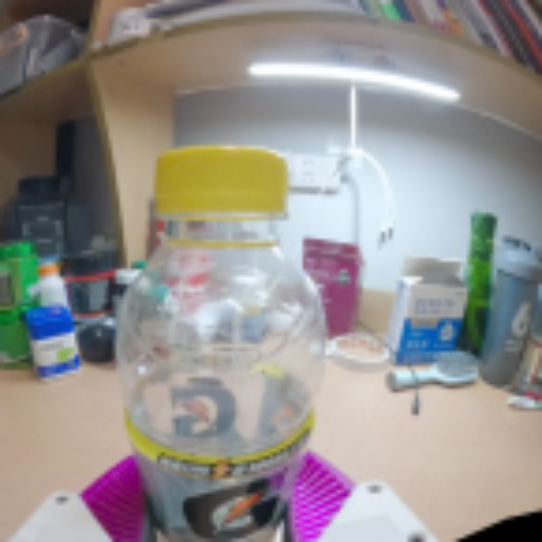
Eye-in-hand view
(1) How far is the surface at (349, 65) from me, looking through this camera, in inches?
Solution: 16.8in
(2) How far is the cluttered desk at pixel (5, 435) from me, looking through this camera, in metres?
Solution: 0.217m
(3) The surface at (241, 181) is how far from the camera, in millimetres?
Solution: 79mm
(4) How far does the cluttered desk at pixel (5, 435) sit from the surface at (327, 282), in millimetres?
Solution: 508mm
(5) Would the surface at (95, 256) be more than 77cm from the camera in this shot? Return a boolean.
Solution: false
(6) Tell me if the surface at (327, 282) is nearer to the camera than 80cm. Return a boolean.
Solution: true
